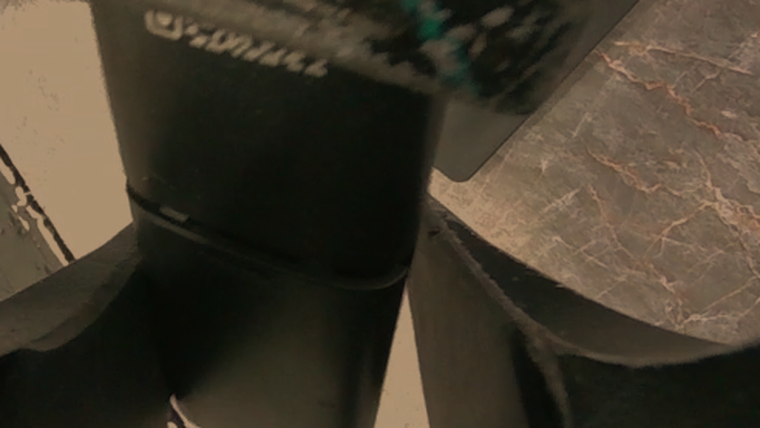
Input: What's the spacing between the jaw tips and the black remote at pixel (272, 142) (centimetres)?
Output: About 8.3cm straight-line.
